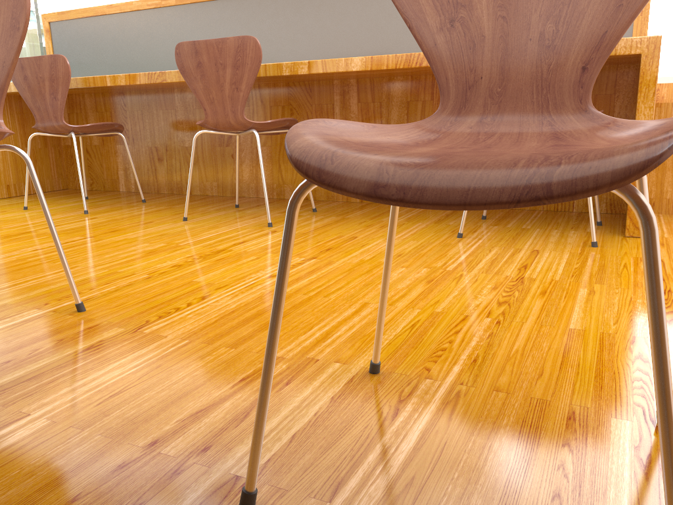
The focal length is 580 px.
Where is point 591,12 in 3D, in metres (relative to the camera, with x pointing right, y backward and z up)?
(0.29, -0.67, 0.28)

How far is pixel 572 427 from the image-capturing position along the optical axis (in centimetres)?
76

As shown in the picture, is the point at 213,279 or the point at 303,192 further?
the point at 213,279

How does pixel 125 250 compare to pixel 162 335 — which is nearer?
pixel 162 335

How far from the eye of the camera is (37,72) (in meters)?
2.55

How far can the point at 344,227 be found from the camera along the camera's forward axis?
214 centimetres

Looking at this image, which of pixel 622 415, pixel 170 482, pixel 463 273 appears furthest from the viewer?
pixel 463 273

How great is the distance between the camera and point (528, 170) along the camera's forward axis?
0.45 meters

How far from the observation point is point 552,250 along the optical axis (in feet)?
5.61

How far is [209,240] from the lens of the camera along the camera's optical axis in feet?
6.50

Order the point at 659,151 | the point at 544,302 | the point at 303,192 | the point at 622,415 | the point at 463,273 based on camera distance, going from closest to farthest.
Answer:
the point at 659,151 < the point at 303,192 < the point at 622,415 < the point at 544,302 < the point at 463,273

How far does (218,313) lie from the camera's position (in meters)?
1.24

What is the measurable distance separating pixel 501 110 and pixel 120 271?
1208 millimetres

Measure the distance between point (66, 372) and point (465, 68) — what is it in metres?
0.78

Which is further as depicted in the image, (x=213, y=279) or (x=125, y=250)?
(x=125, y=250)

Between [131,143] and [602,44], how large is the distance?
9.91 feet

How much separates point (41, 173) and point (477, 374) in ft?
10.6

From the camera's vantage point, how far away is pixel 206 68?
216cm

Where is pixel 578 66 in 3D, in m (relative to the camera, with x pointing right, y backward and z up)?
(0.28, -0.68, 0.22)

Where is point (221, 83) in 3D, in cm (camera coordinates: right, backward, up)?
(-43, -216, 63)

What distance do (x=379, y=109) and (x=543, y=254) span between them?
3.93 ft

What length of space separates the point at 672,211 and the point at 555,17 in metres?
1.84

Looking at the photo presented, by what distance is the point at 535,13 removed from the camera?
0.70 metres
